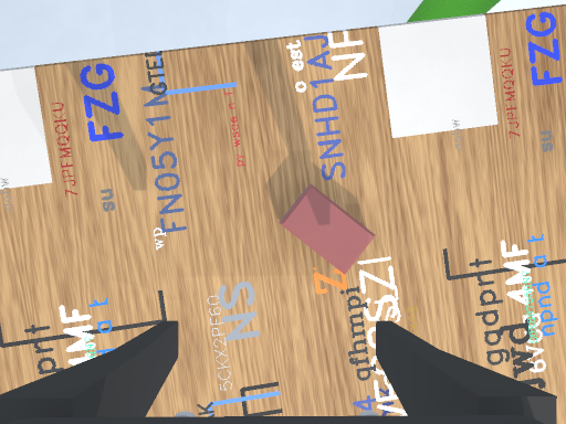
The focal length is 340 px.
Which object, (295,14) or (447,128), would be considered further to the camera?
(295,14)

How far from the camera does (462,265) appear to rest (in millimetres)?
187

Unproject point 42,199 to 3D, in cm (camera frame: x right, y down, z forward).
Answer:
(-12.5, -0.7, 17.5)

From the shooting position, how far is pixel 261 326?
0.597 ft

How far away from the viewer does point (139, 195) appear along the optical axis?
0.177 metres

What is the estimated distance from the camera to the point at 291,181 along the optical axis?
0.593ft

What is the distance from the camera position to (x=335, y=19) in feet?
2.621

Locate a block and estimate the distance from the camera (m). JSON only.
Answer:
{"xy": [327, 229], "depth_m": 0.168}

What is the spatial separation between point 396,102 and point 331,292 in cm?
10.9

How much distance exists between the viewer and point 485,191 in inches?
7.33

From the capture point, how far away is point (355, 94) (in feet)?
0.595

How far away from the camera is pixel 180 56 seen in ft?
0.579

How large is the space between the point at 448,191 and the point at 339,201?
2.38 inches

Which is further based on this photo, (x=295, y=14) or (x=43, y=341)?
(x=295, y=14)

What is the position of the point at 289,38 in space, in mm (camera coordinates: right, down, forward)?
(3, -93, 179)

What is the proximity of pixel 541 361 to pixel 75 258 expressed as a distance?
0.262 m

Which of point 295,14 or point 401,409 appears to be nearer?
point 401,409

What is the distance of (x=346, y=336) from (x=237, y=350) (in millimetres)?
60
